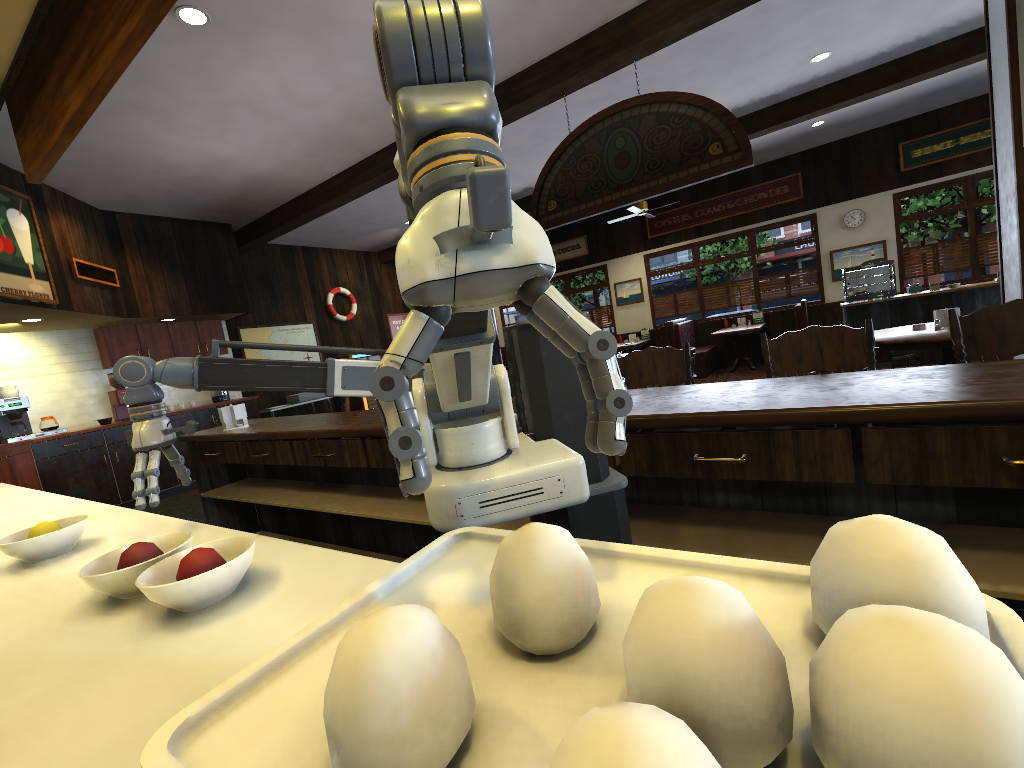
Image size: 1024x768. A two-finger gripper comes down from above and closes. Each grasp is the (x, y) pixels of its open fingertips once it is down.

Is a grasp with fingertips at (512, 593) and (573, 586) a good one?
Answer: No

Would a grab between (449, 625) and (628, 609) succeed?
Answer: No

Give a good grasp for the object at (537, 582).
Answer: [[462, 601], [624, 578]]

